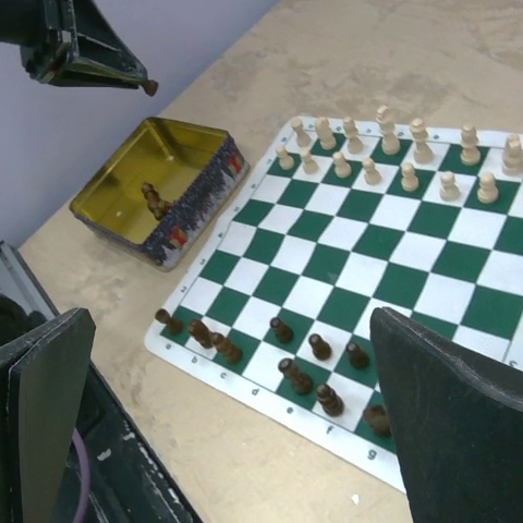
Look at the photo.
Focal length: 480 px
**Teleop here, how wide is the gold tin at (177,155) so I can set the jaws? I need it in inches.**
7.0 in

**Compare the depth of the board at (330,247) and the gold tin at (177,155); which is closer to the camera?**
The board

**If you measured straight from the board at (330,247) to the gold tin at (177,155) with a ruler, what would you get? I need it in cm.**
29.0 cm

